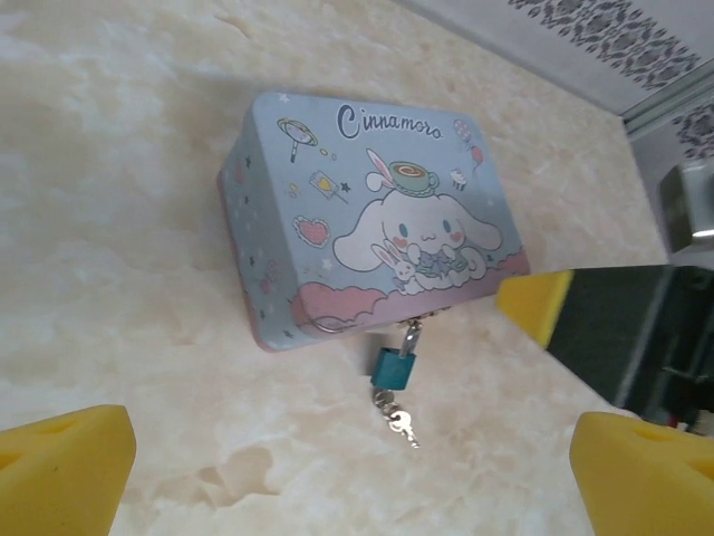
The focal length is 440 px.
What's the camera depth reading for the table at [134, 335]?
Answer:
The distance between the lens and the table at [134, 335] is 22.6 centimetres.
What's the camera depth reading for the small key at [403, 424]?
Answer:
The distance between the lens and the small key at [403, 424] is 29.1 centimetres.
What's the camera depth reading for the spot at [673, 113]?
Answer:
The distance between the lens and the spot at [673, 113] is 66.6 centimetres.
What's the camera depth reading for the pale-blue tin at [368, 212]?
Answer:
The distance between the lens and the pale-blue tin at [368, 212] is 23.4 centimetres.
What's the camera depth reading for the spot at [215, 84]?
Answer:
The distance between the lens and the spot at [215, 84] is 30.2 centimetres.
What's the camera depth reading for the spot at [579, 58]?
Answer:
The distance between the lens and the spot at [579, 58] is 59.3 centimetres.
Which is farther from the spot the photo was taken from, the spot at [673, 442] or the padlock at [393, 366]?
Answer:
In this photo, of the spot at [673, 442] and the padlock at [393, 366], the more distant one is the padlock at [393, 366].
What's the extra depth of the spot at [118, 350] beyond the spot at [666, 337]?
Answer:
Subtracting the depth of the spot at [666, 337] from that of the spot at [118, 350] gives 5.0 centimetres.
